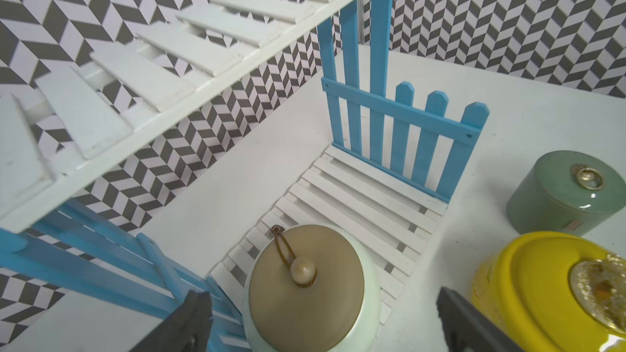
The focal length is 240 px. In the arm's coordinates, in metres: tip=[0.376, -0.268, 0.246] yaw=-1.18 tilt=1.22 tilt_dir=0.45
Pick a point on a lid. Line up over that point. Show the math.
Lid: pixel (304, 315)
Where the gripper would land: (337, 343)
Offset right in the image ≈ -0.026 m
Offset up in the image ≈ 0.017 m
Image right, in the arm's axes = (cos(yaw), sin(yaw)) = (cos(-1.18), sin(-1.18)) = (0.381, -0.925)
Image up, in the arm's axes = (-sin(yaw), cos(yaw)) = (0.925, 0.381)
Move = offset right × image right + offset up × image up = -0.026 × (0.381, -0.925) + 0.017 × (0.925, 0.381) = (0.006, 0.031) m
Target = tip + move = (0.376, -0.268) + (0.006, 0.031) = (0.382, -0.237) m
Distance to move = √(0.006² + 0.031²) = 0.032 m
Lined up already (within 0.02 m)? 0.032 ≥ 0.02, so no
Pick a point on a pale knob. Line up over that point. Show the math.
Pale knob: pixel (304, 269)
Where the gripper would land: (337, 343)
Offset right in the image ≈ -0.023 m
Offset up in the image ≈ 0.046 m
Image right, in the arm's axes = (cos(yaw), sin(yaw)) = (cos(-1.18), sin(-1.18)) = (0.381, -0.925)
Image up, in the arm's axes = (-sin(yaw), cos(yaw)) = (0.925, 0.381)
Move = offset right × image right + offset up × image up = -0.023 × (0.381, -0.925) + 0.046 × (0.925, 0.381) = (0.034, 0.039) m
Target = tip + move = (0.376, -0.268) + (0.034, 0.039) = (0.410, -0.229) m
Distance to move = √(0.034² + 0.039²) = 0.052 m
Lined up already (within 0.02 m)? 0.052 ≥ 0.02, so no
